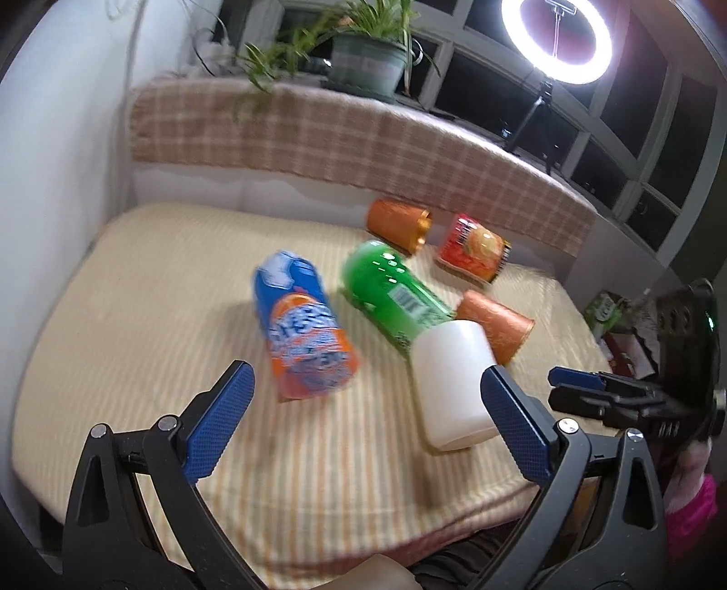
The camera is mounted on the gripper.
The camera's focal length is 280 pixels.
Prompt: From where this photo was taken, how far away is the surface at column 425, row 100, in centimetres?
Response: 91.6 centimetres.

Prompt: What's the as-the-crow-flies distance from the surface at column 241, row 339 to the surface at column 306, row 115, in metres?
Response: 0.295 metres.

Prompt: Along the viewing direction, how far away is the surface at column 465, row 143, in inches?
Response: 14.3 inches.

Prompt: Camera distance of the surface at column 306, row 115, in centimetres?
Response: 32.1 centimetres.

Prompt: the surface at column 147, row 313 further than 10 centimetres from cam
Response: Yes.

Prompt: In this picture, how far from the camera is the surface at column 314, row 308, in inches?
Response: 8.2 inches.

